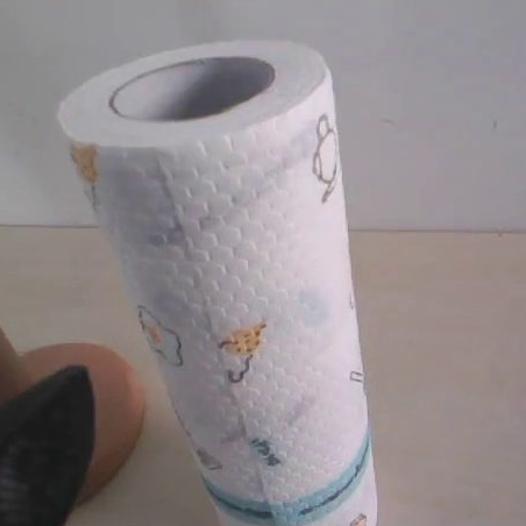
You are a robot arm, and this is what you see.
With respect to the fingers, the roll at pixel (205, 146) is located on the left.
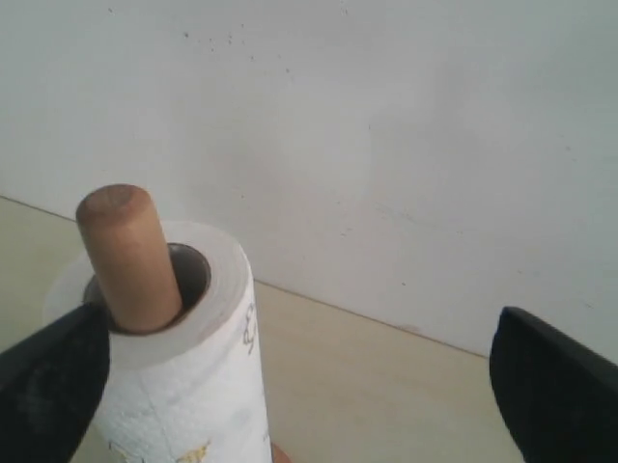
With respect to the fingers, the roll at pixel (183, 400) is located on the left.
